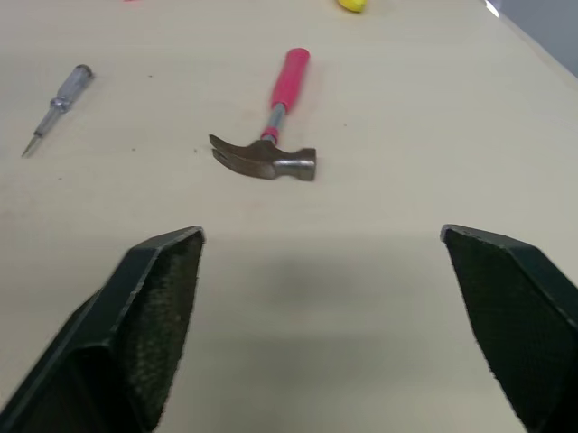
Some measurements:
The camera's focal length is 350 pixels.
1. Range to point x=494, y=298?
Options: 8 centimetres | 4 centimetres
8 centimetres
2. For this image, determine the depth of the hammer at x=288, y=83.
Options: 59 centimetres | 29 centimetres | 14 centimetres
29 centimetres
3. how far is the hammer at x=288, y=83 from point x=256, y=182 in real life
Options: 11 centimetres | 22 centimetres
11 centimetres
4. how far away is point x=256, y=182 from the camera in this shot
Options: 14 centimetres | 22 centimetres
22 centimetres
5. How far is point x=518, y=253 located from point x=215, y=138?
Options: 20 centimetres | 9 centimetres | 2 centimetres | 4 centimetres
20 centimetres
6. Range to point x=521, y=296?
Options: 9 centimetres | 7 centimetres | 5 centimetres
7 centimetres
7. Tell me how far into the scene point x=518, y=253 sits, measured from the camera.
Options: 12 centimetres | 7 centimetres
7 centimetres
